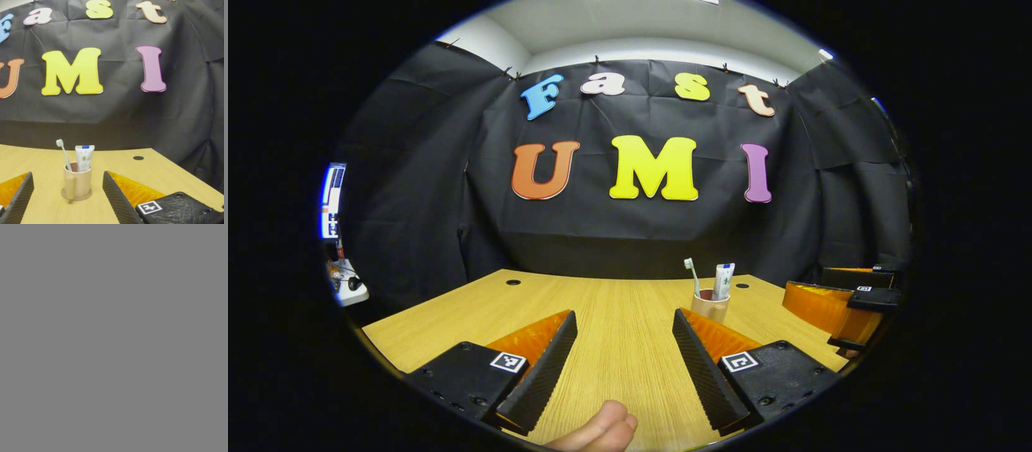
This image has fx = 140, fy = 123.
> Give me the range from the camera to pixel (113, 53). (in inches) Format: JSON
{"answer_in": 31}
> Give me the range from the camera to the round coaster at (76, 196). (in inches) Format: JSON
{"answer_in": 13}
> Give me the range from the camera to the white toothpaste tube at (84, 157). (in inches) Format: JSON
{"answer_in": 13}
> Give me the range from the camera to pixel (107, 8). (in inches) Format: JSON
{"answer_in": 32}
